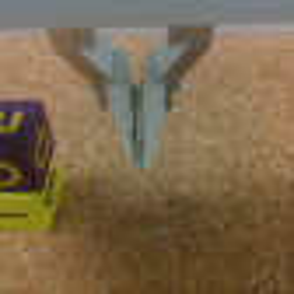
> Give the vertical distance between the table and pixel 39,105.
It's 68 millimeters up.
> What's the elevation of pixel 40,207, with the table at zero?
It's 23 millimeters up.
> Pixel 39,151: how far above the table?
Its height is 55 millimeters.
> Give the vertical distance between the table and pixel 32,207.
Its height is 25 millimeters.
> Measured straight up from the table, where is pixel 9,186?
It's 41 millimeters up.
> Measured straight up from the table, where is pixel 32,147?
It's 63 millimeters up.
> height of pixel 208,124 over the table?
Its height is 0 millimeters.
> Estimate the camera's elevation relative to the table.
It's 191 millimeters up.
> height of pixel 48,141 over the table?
Its height is 47 millimeters.
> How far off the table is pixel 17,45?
It's 0 millimeters up.
